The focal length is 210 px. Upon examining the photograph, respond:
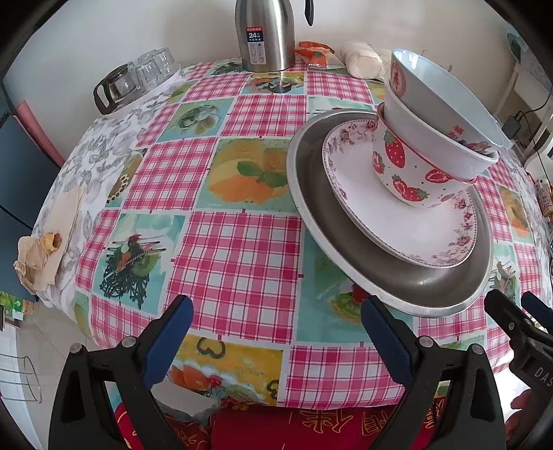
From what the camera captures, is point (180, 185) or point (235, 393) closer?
point (235, 393)

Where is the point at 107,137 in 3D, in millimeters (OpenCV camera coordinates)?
(-386, -229, 330)

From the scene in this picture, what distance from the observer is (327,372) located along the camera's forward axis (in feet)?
0.488

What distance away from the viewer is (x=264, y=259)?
19.7 cm

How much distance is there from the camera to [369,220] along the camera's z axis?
164 mm

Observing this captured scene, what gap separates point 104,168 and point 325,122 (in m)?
0.381

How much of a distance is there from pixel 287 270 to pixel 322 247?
69 mm

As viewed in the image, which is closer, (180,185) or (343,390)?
(343,390)

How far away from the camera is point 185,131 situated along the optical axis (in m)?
0.292

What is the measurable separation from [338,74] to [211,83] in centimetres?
27.9

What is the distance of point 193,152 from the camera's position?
26.7cm

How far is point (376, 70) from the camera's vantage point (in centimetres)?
31.0

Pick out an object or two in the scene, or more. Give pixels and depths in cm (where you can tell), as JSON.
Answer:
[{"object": "steel thermos", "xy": [264, 35]}, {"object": "wide metal plate", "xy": [311, 183], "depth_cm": 15.8}, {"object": "plain white bowl", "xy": [439, 138], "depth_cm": 9.3}, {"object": "checked tablecloth", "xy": [235, 249], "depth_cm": 20.3}, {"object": "strawberry bowl", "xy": [408, 170], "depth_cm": 13.4}, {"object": "floral-rimmed white plate", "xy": [397, 225], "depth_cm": 16.4}]

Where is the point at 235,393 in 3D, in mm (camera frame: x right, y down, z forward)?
(-34, 134, 145)

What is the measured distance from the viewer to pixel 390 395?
13.3 centimetres

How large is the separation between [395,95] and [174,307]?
0.628 ft

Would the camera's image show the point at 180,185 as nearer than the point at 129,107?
Yes

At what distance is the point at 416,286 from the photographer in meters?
0.139
